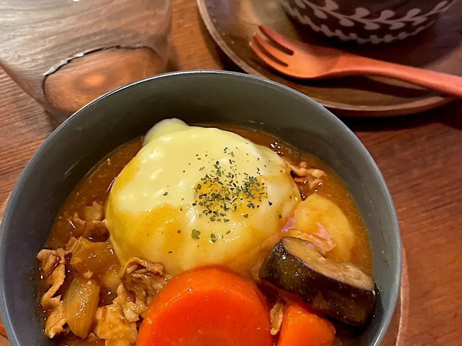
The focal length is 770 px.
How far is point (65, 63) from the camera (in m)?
0.342
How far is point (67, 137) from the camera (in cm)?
28.2
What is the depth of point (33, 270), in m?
0.281
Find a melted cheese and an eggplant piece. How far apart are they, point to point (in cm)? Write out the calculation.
Melted cheese: at (199, 200), depth ≈ 28.4 cm
Eggplant piece: at (321, 281), depth ≈ 25.0 cm
Offset across the image ≈ 4.9 cm
Depth offset = 28.4 − 25.0 = 3.4 cm
Distance = √(offset across the image² + depth offset²) = √(4.9² + 3.4²) = 6.0 cm
